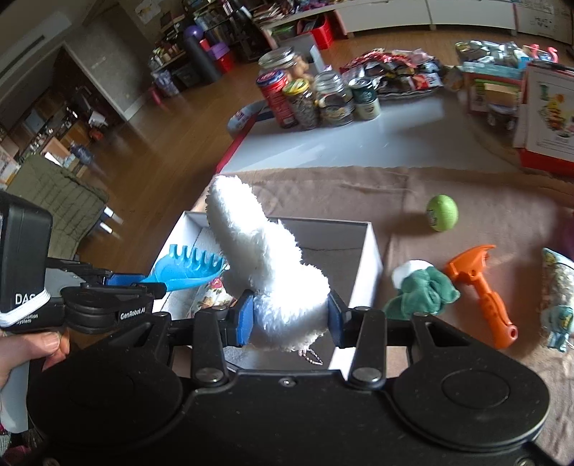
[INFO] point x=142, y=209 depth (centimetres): 137.2
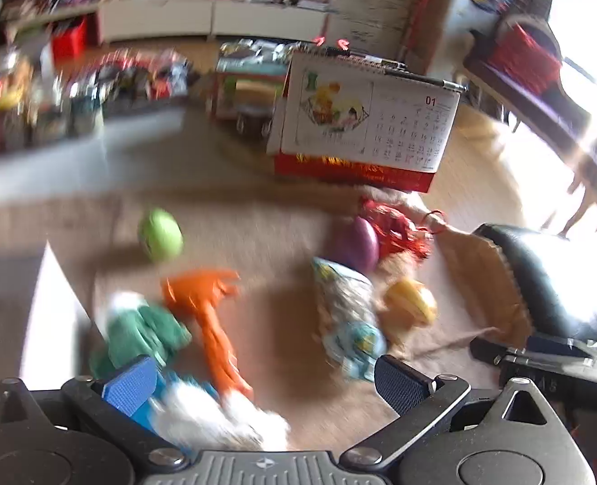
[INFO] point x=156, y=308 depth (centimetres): 25.1
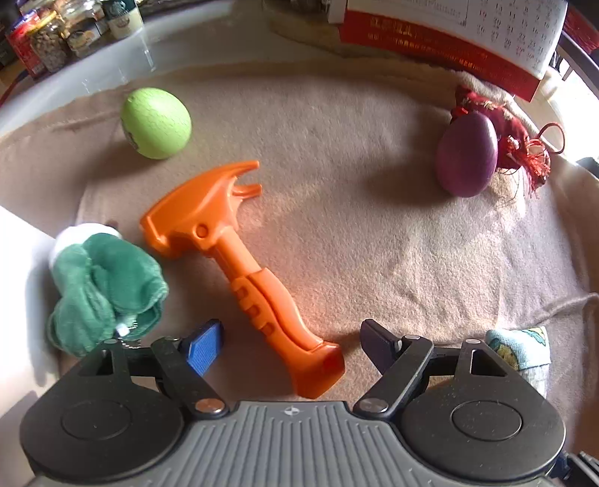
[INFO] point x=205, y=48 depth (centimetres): 17.5
